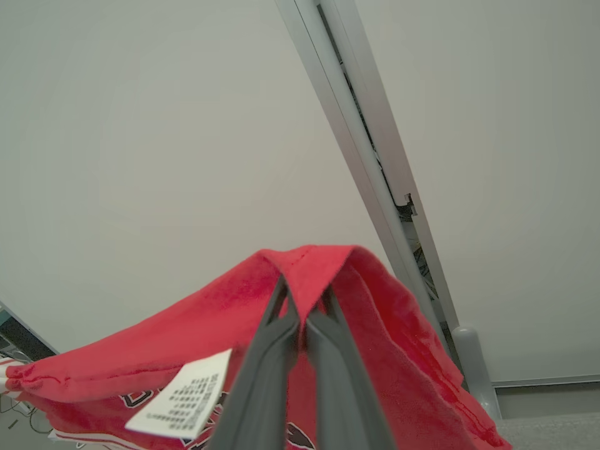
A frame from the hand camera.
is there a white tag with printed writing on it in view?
yes, there's a white tag with dark printed text on it.

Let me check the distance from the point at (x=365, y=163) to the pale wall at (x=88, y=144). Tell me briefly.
Looks like 0.440 m.

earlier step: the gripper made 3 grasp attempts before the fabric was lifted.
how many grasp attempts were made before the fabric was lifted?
3 attempts

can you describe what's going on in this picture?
a gripper with dark grey fingers is holding up a piece of red fabric with a white label and some dark lettering on it. behind it are plain pale panels with a metal-framed gap running between them.

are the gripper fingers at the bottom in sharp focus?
no, they look soft and blurry up close.

